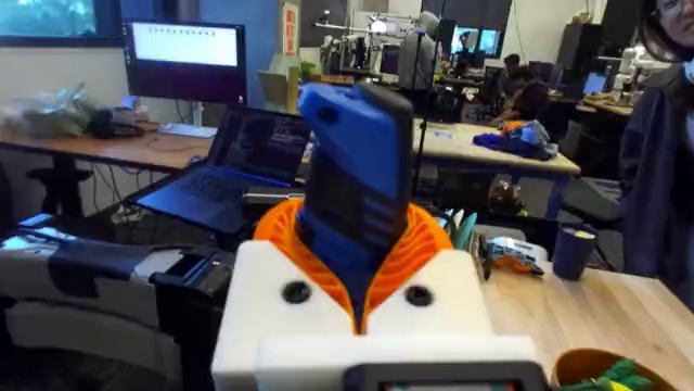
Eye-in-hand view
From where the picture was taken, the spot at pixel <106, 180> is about 2.4 meters away.
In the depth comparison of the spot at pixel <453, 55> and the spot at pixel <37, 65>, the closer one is the spot at pixel <37, 65>.
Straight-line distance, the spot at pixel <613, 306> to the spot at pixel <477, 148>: 1.8 meters.
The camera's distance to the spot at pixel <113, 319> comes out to 0.4 meters.
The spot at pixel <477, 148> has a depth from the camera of 2.4 meters.
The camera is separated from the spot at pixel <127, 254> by 0.4 meters.
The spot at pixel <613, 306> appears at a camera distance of 0.7 meters.
